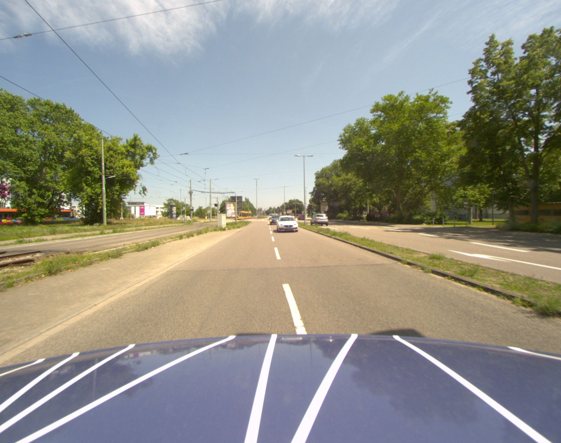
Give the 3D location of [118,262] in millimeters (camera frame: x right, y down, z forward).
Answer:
(-5687, 1438, 8166)

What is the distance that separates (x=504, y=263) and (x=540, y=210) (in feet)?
65.6

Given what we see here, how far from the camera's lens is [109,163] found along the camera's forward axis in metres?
29.4

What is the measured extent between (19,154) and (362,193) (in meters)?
54.9

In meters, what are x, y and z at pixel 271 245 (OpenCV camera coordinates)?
(-0.53, 1.31, 12.96)

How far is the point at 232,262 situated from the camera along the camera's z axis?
853 centimetres

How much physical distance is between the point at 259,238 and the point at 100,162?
27.0 meters

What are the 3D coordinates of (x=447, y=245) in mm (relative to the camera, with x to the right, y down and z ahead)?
(8437, 1210, 12266)

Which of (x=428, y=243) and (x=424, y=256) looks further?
(x=428, y=243)

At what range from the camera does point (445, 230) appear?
76.9 ft

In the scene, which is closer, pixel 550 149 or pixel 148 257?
pixel 148 257

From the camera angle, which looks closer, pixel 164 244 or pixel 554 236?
pixel 164 244

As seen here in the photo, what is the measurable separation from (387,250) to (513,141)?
18155mm

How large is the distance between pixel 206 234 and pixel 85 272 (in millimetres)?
13562

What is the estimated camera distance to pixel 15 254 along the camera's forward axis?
10.3 meters

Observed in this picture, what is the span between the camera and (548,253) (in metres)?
10.1

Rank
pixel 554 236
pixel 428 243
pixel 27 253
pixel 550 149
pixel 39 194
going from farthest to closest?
pixel 39 194
pixel 550 149
pixel 554 236
pixel 428 243
pixel 27 253

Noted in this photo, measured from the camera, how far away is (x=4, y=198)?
119 feet

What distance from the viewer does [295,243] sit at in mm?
14018

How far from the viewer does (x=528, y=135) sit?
17.5 metres

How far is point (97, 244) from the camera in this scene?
42.9 ft

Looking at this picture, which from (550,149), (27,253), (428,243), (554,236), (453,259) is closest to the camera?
(453,259)

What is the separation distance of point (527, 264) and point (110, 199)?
36674mm
